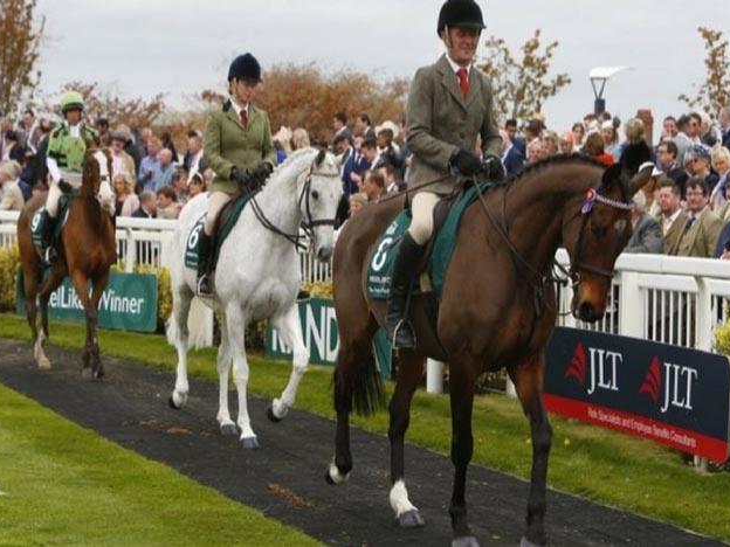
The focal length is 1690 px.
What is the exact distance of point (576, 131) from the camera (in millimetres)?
18511

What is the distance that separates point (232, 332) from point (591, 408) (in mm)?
2735

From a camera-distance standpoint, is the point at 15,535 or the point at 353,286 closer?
the point at 15,535

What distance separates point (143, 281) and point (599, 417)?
28.8ft

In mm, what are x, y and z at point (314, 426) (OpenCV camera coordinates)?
(-395, 1186, 13141)

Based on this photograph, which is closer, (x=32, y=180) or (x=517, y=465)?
(x=517, y=465)

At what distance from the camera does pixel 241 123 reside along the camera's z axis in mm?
13158

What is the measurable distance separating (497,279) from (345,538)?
160 centimetres

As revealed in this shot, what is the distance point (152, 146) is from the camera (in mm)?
24617

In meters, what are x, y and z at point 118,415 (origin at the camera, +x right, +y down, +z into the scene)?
(-1.98, 1.14, 13.62)

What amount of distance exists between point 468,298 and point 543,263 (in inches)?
17.1

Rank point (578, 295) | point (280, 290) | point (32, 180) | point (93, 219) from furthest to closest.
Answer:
point (32, 180)
point (93, 219)
point (280, 290)
point (578, 295)

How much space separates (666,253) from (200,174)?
829 centimetres

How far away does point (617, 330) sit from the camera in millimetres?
12362

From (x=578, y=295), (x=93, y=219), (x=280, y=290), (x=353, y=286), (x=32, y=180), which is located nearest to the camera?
(x=578, y=295)

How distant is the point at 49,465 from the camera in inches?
431

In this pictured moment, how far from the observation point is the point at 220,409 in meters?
12.9

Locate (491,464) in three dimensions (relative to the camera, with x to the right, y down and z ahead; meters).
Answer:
(0.85, 1.28, 11.35)

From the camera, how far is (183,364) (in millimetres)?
13714

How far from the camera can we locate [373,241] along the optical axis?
10243 mm

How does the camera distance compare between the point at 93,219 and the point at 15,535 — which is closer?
the point at 15,535

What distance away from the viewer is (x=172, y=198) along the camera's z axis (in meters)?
20.7

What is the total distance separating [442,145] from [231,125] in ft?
12.7
